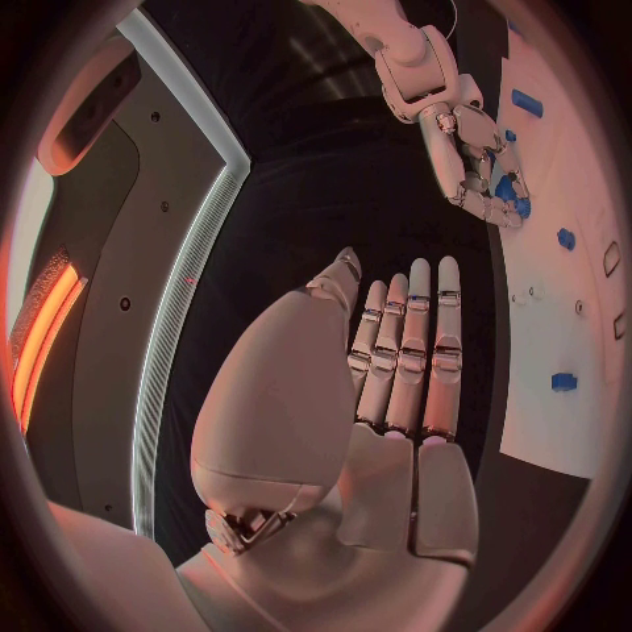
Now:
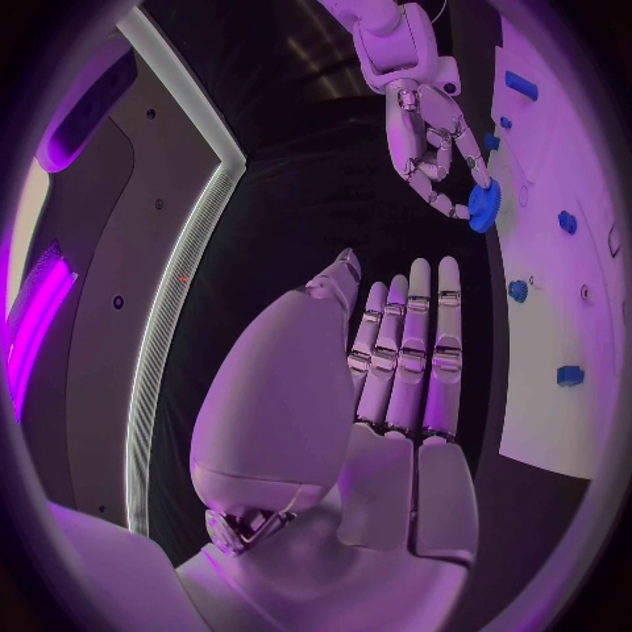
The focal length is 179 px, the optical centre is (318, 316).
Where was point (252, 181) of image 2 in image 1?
[256, 182]
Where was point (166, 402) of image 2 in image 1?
[173, 402]
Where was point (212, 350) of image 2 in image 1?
[219, 351]
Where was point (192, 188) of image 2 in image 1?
[197, 191]
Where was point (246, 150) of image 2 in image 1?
[251, 152]
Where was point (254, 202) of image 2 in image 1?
[259, 203]
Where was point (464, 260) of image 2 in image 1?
[464, 260]
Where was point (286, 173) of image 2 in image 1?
[291, 174]
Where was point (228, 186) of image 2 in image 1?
[233, 187]
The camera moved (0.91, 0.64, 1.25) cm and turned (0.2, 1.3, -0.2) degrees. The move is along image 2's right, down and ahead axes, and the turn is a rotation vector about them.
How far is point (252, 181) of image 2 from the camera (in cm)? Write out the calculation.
Match in image 1: (256, 182)
Lens distortion: too large to triangulate
Depth by eye: about 128.7 cm
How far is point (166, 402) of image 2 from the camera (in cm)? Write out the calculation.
Match in image 1: (173, 402)
Lens distortion: too large to triangulate
Depth by eye: about 91.7 cm
